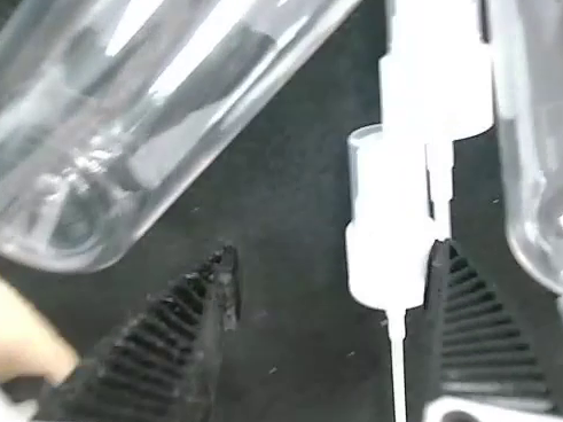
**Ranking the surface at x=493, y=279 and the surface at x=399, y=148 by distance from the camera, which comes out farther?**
surface at x=493, y=279

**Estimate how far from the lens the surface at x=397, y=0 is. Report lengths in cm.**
10.9

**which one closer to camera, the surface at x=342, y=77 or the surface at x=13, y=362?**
surface at x=342, y=77

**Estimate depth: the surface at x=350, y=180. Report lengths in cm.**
13.5

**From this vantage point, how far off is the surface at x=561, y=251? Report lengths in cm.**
13.4

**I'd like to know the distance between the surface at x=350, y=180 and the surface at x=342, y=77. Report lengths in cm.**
2.7

